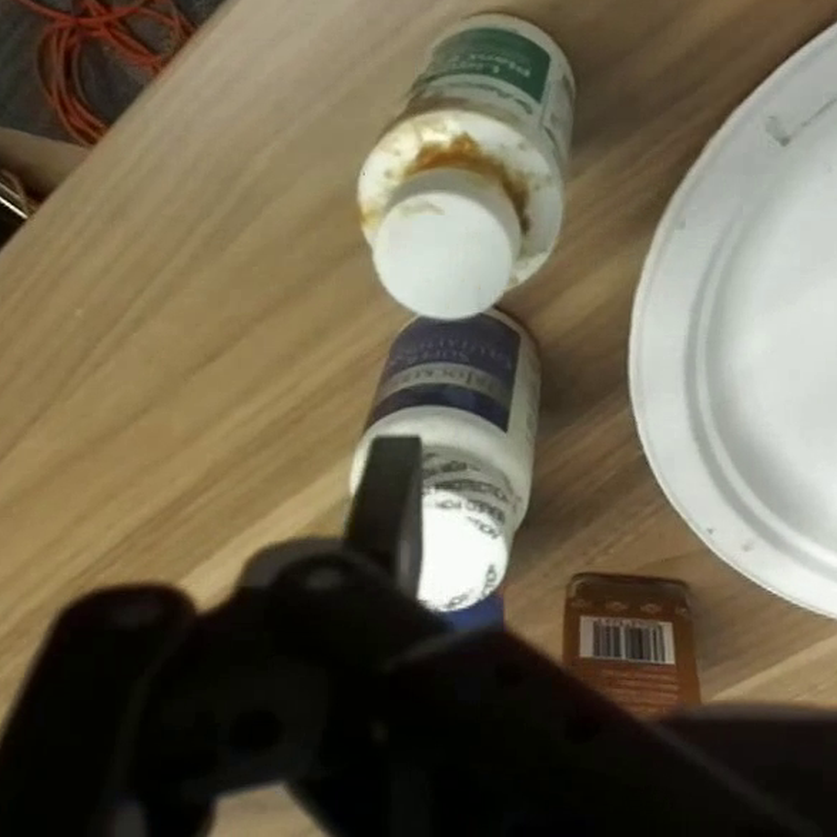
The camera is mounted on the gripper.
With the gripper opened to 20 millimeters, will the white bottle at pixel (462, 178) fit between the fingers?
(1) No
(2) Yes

1

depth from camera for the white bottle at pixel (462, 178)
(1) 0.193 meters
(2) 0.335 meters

1

